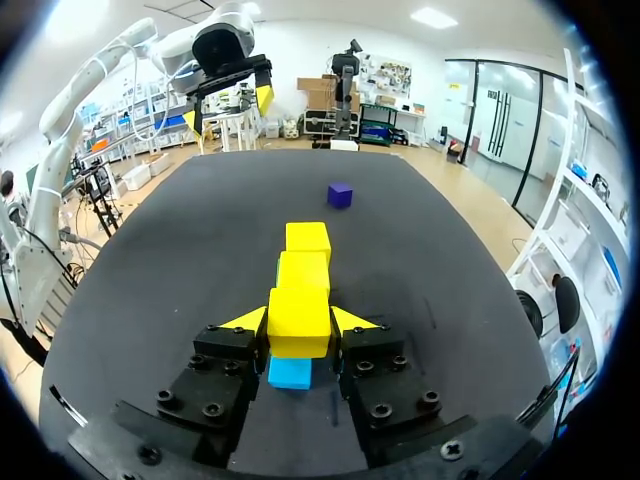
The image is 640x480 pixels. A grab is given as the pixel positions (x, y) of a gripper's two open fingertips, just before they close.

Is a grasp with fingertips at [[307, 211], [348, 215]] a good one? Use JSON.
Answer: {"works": false, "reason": "misses"}

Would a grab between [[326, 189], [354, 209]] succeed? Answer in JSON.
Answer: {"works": true}

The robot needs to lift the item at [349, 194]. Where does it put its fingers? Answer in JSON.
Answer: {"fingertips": [[321, 196], [356, 201]]}

